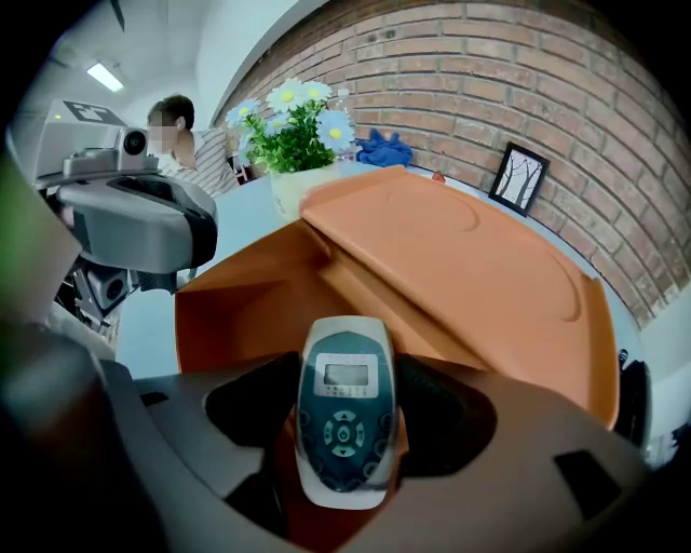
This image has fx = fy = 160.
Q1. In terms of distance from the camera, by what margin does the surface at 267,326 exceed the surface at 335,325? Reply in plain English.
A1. Along the optical axis, the surface at 267,326 lies beyond the surface at 335,325 by 3.4 cm.

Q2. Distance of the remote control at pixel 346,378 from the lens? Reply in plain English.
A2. The range from the camera to the remote control at pixel 346,378 is 7.7 cm.

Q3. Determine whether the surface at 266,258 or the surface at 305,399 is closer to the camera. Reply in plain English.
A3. Of the surface at 305,399 and the surface at 266,258, the one nearer the lens is the surface at 305,399.

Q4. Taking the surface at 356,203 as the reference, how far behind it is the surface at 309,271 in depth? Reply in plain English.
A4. Relative to the camera, the surface at 309,271 is deeper than the surface at 356,203 by 3.1 cm.

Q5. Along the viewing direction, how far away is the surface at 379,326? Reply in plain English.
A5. The depth of the surface at 379,326 is 9.3 cm.

